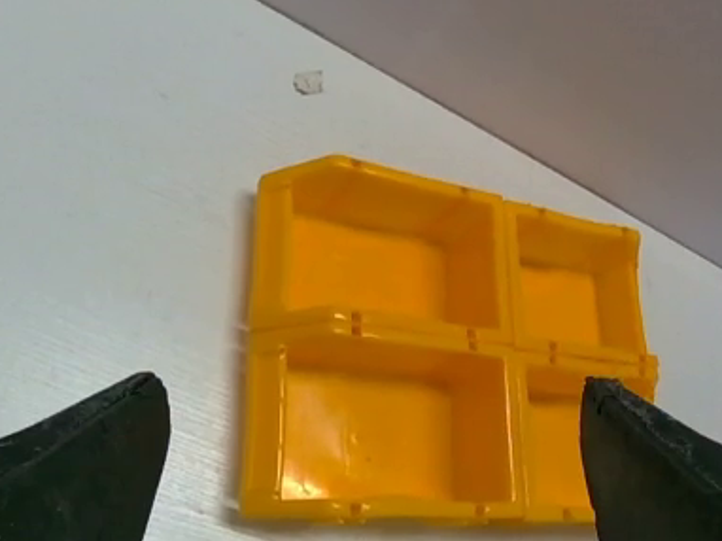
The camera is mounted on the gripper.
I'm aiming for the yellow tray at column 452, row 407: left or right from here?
right
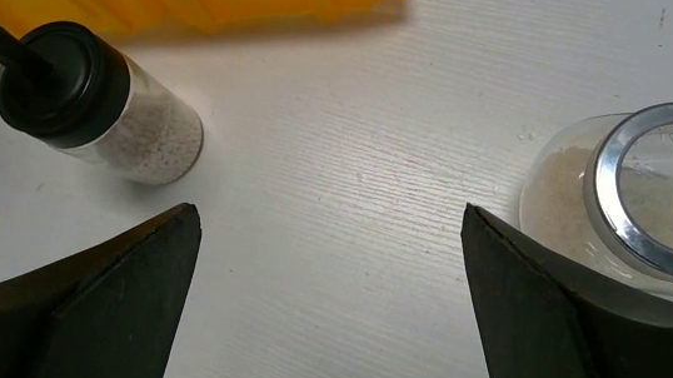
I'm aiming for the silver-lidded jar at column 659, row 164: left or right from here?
right
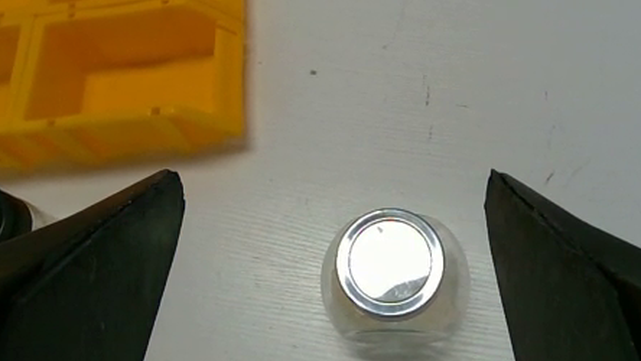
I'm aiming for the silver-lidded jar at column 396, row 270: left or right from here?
right
